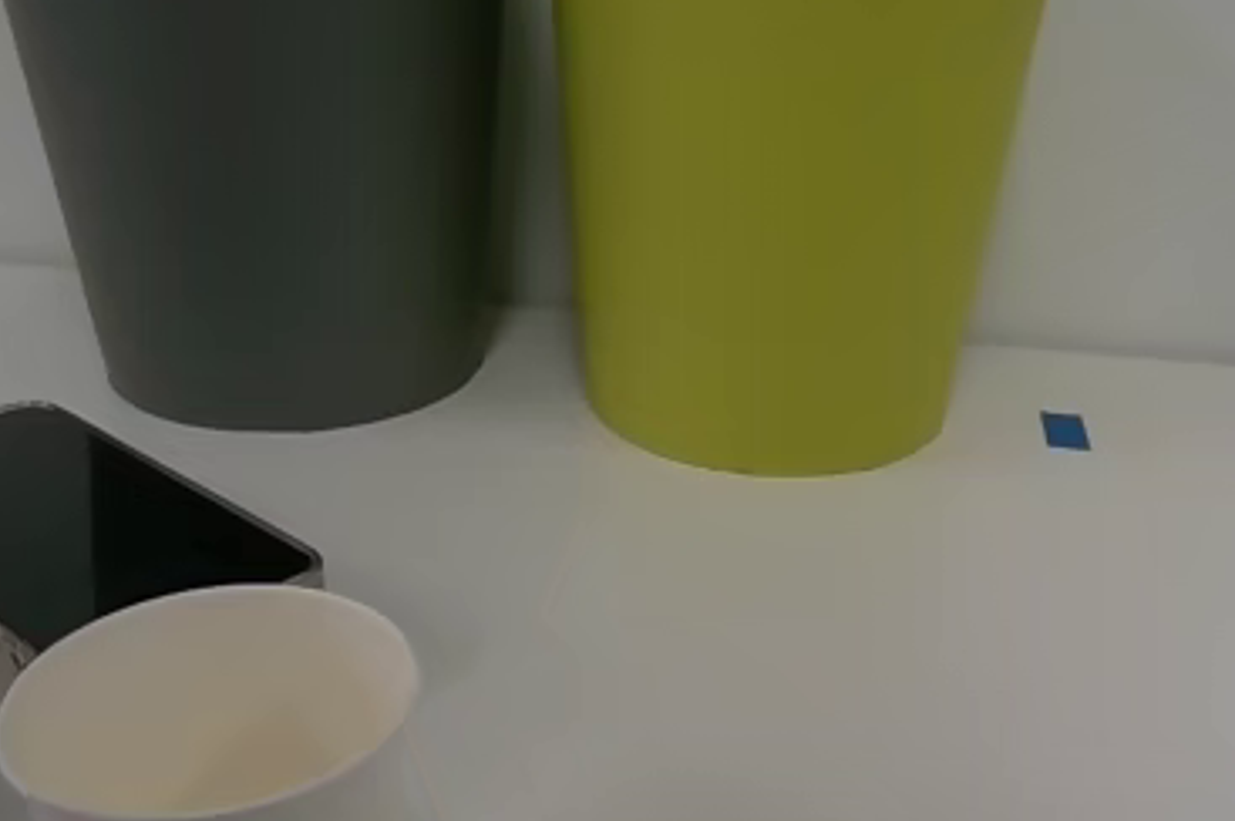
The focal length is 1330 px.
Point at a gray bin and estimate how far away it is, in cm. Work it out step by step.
Location: (267, 99)
Endpoints: (35, 97), (492, 121)
Span in the image = √((492 − 35)² + (121 − 97)²) = 458 px
Physical span ≈ 16.4 cm
Depth = focal length × physical span ÷ span in the image = 1330 × 16.4 ÷ 458 = 47.6 cm
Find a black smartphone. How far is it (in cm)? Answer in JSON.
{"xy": [58, 526], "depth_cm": 37.6}
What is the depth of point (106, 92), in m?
0.455
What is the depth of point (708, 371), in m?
0.504
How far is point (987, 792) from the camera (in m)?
0.361
